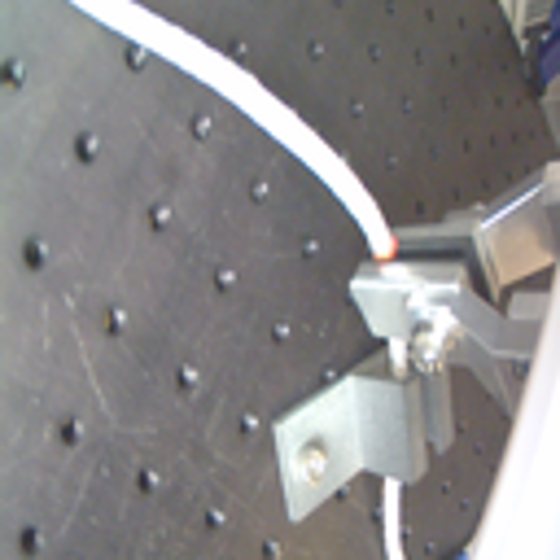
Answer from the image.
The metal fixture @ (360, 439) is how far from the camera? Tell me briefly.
About 17.2 centimetres.
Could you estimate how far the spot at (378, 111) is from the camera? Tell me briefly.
Around 18.9 centimetres.
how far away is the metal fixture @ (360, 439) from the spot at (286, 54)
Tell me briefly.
My estimate is 11.1 centimetres.
